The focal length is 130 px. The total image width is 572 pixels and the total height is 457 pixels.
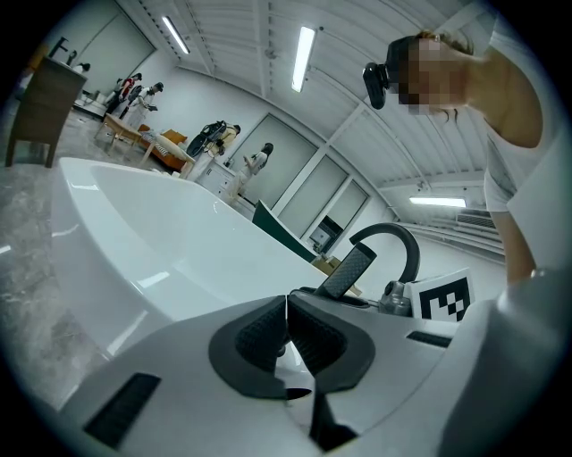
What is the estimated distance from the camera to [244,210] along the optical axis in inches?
121.48

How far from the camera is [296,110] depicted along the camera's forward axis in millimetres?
2564

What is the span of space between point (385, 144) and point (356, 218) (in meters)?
1.90

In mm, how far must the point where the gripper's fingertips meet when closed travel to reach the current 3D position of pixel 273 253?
742

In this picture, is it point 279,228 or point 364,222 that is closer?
point 279,228

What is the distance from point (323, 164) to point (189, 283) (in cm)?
346.9

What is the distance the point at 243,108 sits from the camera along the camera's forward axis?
8.694 ft

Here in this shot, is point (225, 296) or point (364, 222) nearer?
point (225, 296)

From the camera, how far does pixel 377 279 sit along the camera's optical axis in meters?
3.24

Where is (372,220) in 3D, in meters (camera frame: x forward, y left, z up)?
(3.299, -2.371, 0.227)

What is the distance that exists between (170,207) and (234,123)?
134.57 inches

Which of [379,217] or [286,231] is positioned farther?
[379,217]

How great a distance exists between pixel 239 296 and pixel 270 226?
1.06 meters

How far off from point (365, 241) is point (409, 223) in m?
1.30

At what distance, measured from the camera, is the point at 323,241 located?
352.8 cm

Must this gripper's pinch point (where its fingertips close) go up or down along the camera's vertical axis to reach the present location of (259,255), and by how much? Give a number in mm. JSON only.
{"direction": "down", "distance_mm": 113}

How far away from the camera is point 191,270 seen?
681mm

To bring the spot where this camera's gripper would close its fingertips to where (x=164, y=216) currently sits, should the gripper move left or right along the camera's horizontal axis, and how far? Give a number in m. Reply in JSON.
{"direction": "left", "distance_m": 0.552}

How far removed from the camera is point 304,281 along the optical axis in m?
0.88

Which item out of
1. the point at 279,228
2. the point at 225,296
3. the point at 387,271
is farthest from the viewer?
the point at 387,271

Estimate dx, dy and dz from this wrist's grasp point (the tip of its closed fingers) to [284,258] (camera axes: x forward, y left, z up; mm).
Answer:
(745, 11, -135)

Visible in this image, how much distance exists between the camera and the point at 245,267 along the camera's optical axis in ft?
2.67

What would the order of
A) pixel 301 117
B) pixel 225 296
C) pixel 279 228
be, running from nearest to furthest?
pixel 225 296 → pixel 279 228 → pixel 301 117

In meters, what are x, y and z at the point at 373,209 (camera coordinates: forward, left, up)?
(3.250, -2.376, 0.540)

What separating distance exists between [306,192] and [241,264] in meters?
2.74

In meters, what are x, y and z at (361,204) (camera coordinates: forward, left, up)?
(3.348, -2.072, 0.664)

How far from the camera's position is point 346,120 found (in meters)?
1.91
